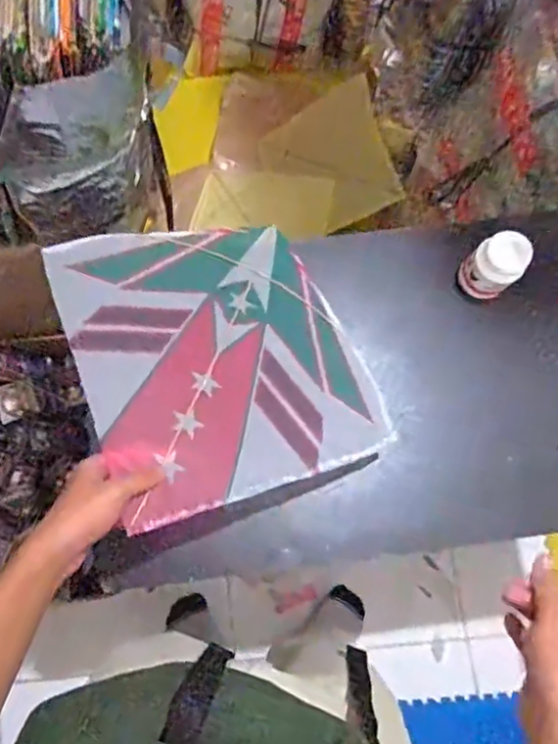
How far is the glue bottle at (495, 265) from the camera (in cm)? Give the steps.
Endpoints: (465, 294), (525, 235)
Physical size ≈ 10.2 cm
Size in pixels = √((525 - 465)² + (294 - 235)²) = 84 px
Focal length ≈ 650 px
Distance from the camera = focal length × physical size / size in pixels = 650 × 10.2 / 84 = 78.9 cm
